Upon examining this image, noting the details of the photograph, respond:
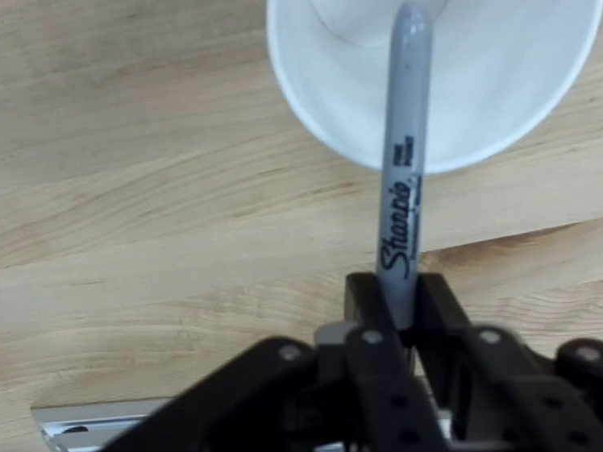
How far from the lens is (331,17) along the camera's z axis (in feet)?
0.835

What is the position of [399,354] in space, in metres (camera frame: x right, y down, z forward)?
(0.020, 0.027, 0.121)

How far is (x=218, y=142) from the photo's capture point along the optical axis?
0.287 meters

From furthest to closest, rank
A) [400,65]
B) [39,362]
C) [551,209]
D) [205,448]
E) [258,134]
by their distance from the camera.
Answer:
[39,362] → [551,209] → [258,134] → [400,65] → [205,448]

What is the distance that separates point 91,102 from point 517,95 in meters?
0.188

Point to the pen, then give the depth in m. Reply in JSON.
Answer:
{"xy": [404, 155], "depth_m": 0.155}

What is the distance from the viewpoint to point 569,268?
1.092 feet

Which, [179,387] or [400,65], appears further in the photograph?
[179,387]

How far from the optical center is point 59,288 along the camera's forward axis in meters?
0.327

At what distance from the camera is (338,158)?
29.4cm

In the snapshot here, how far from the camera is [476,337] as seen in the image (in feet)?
0.415

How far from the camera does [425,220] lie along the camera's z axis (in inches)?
12.35

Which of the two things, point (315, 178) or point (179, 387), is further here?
point (179, 387)

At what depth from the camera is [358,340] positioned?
12.6 cm

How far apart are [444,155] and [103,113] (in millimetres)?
170

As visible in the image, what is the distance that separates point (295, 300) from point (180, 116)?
12.2 centimetres

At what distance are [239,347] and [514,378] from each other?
0.864ft

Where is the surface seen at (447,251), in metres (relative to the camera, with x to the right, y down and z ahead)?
(0.080, 0.014, 0.324)
